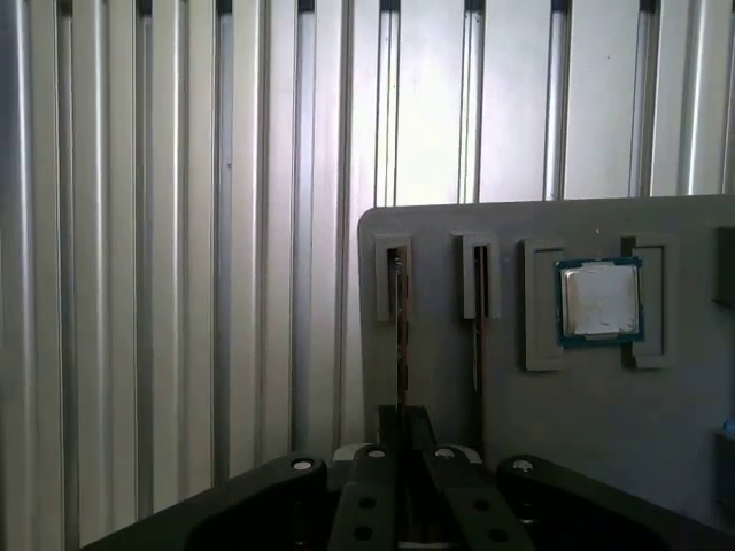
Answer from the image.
Measured point to point, the ram at (399, 332) and the point at (162, 504) are 154 millimetres apart.
Relative to the camera, the grey holder plate at (442, 230) sits at a depth of 204 millimetres.
Along the camera's viewing axis, the ram at (399, 332) is 198 millimetres out.
The camera is separated from the point at (504, 199) by 208 millimetres.
The camera sees the point at (360, 155) at a depth of 213 millimetres.
From where the picture was taken, the point at (162, 504) is about 230 millimetres away.
The camera is separated from the point at (292, 310) by 218 millimetres.
